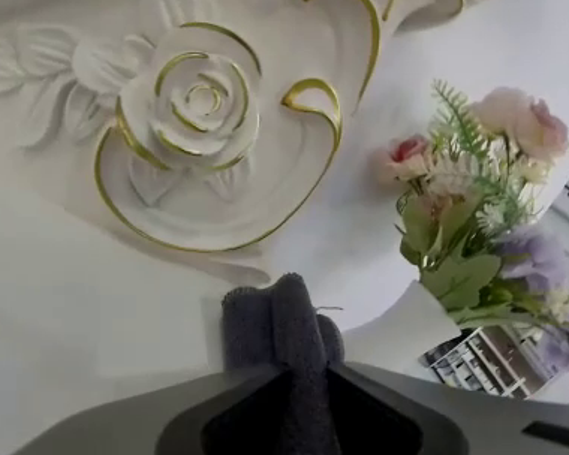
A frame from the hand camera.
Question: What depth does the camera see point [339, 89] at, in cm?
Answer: 12

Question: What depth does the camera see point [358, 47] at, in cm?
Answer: 10

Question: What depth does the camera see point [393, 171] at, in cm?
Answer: 15

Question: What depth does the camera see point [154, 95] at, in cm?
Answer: 8

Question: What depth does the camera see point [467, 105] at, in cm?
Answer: 12

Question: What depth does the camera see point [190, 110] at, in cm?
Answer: 9

